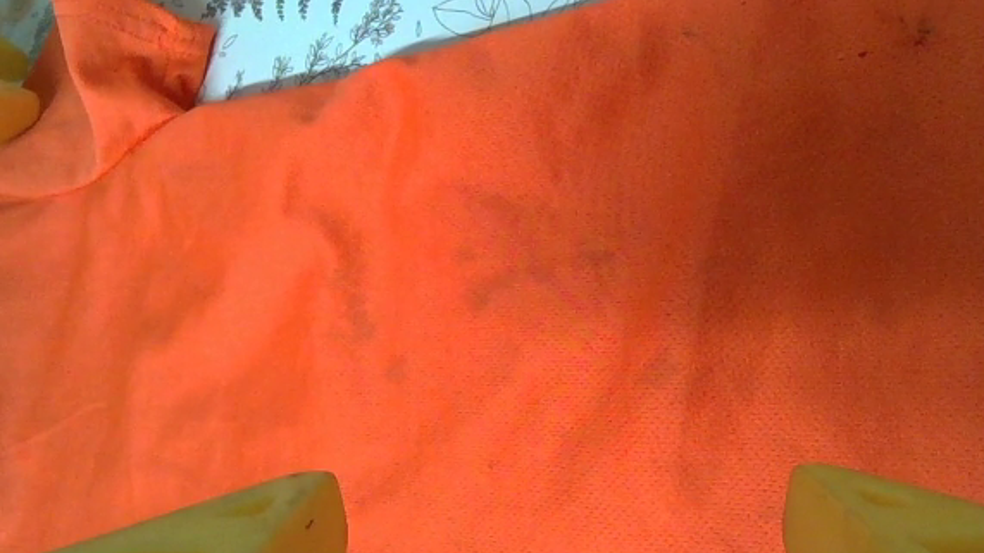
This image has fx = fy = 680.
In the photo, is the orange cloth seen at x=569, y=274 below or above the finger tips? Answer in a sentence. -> In the photo, the orange cloth seen at x=569, y=274 is above the finger tips.
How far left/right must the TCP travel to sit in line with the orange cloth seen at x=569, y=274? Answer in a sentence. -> The lateral shift required before the jaws line up with the orange cloth is 0.3 centimeters right.
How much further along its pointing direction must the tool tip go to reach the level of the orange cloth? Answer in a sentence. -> Moving straight along its axis, the tool tip reaches the level of the orange cloth after 9.3 centimeters.
